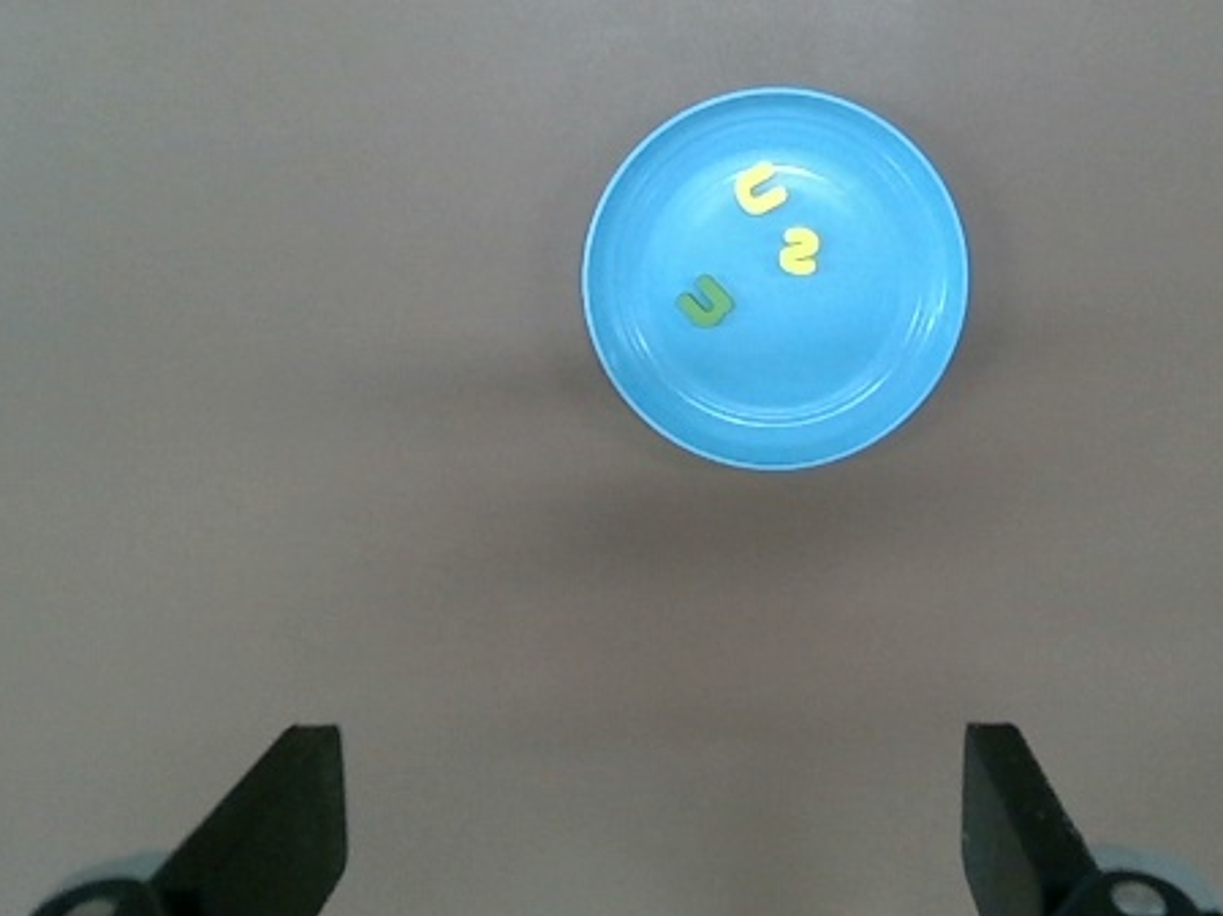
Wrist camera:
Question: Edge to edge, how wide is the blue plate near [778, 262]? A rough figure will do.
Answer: Approx. 0.20 m.

